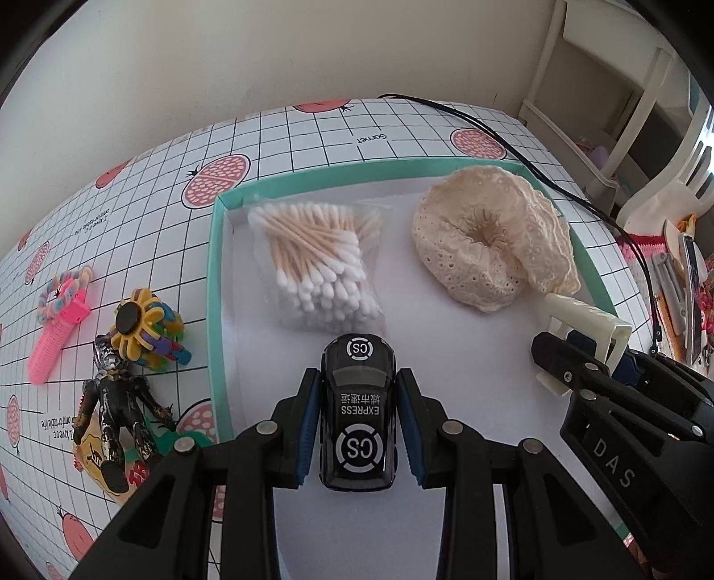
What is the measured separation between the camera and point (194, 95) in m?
0.212

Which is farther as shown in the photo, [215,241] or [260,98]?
[260,98]

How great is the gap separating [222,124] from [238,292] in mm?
219

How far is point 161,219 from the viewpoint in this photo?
16.8 cm

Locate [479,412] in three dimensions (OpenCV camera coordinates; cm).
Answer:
(6.1, 5.3, 11.8)

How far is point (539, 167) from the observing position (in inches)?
8.38

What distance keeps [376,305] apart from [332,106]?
0.240 metres

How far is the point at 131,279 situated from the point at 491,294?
0.753 feet

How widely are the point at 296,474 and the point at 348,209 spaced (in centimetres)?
12.5

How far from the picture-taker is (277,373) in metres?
0.124

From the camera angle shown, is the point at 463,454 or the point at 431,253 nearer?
the point at 463,454

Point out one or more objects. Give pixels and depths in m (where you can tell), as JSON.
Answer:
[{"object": "black toy car", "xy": [359, 415], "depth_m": 0.096}, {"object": "grid-and-pomegranate tablecloth", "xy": [312, 134], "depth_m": 0.209}, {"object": "teal-rimmed box lid", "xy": [214, 286], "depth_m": 0.120}, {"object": "braided hair tie", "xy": [60, 292]}]

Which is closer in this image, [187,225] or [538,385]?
[538,385]

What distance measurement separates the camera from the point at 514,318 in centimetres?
13.8

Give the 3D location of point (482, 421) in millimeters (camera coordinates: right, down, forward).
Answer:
(62, 57, 117)

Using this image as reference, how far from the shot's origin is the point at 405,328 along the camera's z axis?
5.32 inches

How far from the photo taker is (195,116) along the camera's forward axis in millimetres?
235

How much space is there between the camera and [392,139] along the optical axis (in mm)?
209
